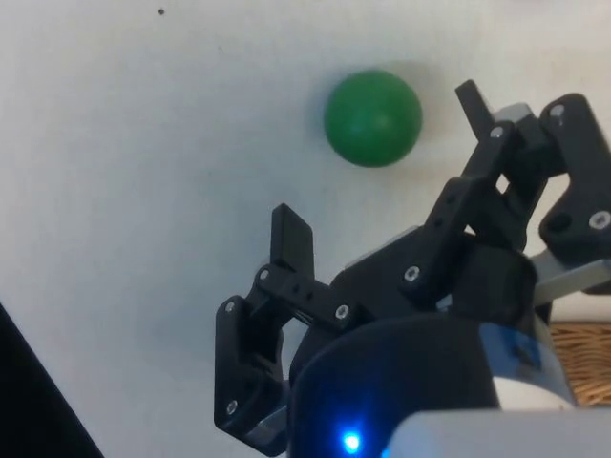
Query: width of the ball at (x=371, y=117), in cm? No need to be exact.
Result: 4 centimetres
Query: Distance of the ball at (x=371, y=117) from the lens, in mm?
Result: The ball at (x=371, y=117) sits about 243 millimetres away.
